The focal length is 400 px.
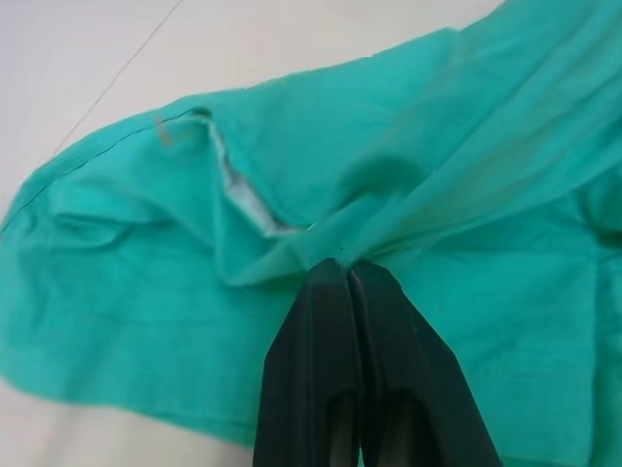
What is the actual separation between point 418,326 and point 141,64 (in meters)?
0.23

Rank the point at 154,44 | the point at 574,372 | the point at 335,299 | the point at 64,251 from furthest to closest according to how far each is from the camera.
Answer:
the point at 154,44 → the point at 64,251 → the point at 574,372 → the point at 335,299

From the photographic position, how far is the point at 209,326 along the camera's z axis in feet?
0.40

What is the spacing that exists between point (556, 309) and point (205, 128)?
0.12 m

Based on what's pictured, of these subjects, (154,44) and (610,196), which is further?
(154,44)

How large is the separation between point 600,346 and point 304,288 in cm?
8.7

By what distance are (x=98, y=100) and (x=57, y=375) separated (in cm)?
15.3

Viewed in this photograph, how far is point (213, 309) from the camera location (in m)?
0.12

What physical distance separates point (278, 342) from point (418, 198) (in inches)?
2.00

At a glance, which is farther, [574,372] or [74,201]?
[74,201]

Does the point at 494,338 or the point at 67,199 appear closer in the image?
the point at 494,338

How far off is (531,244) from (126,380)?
0.13 metres

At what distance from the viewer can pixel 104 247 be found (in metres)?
0.14

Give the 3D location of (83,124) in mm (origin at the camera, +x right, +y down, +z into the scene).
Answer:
(-117, -56, 200)

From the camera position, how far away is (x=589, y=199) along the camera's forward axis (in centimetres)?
11.9

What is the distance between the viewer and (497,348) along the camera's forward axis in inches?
4.11

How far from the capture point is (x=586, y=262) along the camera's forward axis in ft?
0.39

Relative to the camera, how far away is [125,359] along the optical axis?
125mm

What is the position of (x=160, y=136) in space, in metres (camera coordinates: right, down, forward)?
(-0.055, -0.035, 0.144)

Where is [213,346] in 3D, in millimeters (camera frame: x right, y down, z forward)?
(-30, 34, 120)

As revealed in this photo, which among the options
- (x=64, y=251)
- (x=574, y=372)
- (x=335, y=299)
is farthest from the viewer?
(x=64, y=251)

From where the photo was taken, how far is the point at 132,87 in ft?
0.72

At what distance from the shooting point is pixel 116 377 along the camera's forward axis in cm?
12.4
